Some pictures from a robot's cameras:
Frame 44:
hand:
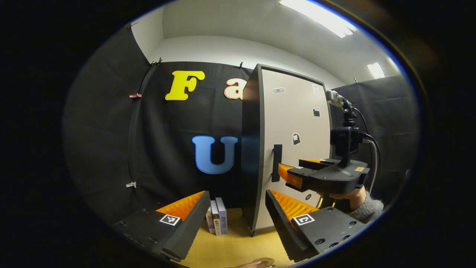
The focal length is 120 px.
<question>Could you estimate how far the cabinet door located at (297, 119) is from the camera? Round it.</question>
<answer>42 cm</answer>
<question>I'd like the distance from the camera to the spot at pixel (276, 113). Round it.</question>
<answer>40 cm</answer>
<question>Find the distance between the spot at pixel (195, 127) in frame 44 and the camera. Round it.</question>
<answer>79 cm</answer>
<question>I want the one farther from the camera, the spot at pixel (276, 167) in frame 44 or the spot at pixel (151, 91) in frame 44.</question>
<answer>The spot at pixel (151, 91) in frame 44</answer>
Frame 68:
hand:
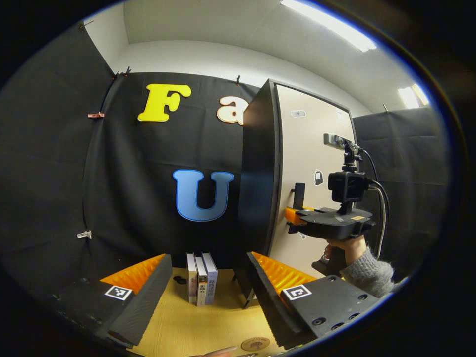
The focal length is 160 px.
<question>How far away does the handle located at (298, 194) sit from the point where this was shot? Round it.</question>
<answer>39 cm</answer>
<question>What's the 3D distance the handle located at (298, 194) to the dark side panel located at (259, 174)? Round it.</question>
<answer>17 cm</answer>
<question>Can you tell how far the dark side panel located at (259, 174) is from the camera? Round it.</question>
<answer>52 cm</answer>
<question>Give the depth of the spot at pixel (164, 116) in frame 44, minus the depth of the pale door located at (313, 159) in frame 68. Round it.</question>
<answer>29 cm</answer>
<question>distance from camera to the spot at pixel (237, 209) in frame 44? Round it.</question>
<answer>77 cm</answer>
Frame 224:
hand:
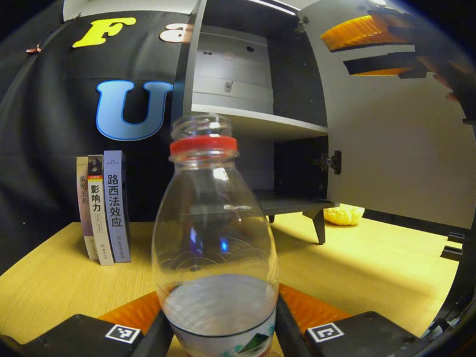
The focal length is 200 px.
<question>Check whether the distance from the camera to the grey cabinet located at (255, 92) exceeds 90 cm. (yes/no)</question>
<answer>No</answer>
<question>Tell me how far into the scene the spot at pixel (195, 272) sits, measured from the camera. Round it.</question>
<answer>7 cm</answer>
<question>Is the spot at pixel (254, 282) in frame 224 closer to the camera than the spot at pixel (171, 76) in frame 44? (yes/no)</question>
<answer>Yes</answer>
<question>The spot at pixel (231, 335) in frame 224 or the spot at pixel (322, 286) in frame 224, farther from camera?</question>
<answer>The spot at pixel (322, 286) in frame 224</answer>
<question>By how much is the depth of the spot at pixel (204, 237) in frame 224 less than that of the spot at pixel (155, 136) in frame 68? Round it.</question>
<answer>64 cm</answer>
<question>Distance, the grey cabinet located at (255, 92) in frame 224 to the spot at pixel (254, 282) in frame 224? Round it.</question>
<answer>72 cm</answer>
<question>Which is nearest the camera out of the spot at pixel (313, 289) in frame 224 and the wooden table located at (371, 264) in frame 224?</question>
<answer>The spot at pixel (313, 289) in frame 224</answer>
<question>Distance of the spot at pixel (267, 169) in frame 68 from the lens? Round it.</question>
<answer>46 cm</answer>
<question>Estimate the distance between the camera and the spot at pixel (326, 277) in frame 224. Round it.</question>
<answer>31 cm</answer>
